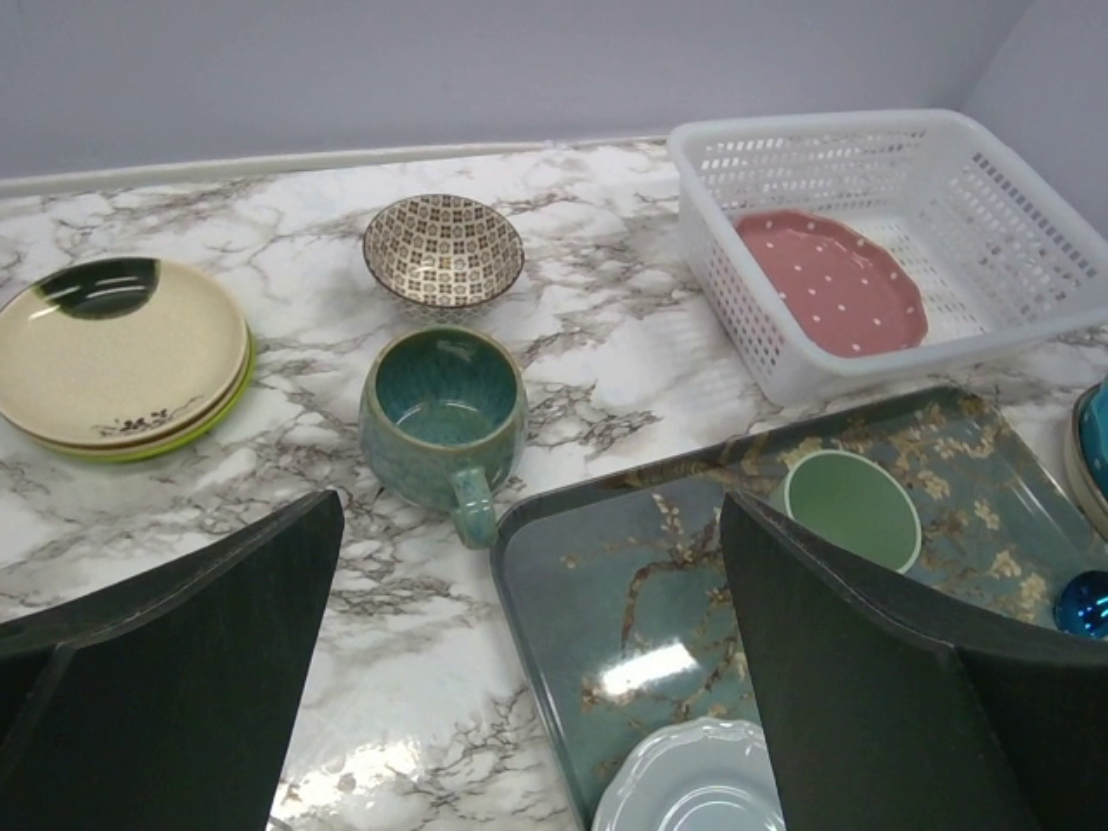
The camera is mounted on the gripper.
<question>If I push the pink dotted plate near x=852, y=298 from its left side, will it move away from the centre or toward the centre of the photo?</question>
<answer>Away from the centre.</answer>
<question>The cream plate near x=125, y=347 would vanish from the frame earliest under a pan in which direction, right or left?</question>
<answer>Right.</answer>
